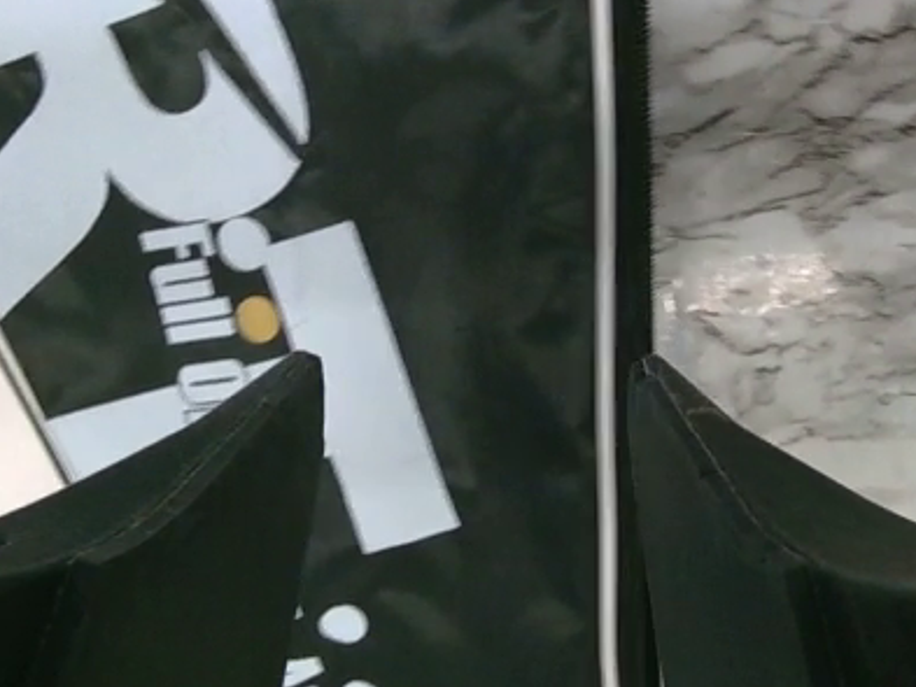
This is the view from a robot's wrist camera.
Suppose the image is cut down the middle and the two halves trade places. Would the part of the bag at (227, 1) then sit in the left-hand half?
Answer:
no
If this photo were flipped top-to-bottom, on which side would the bag at (227, 1) appear, left or right?
Answer:
left
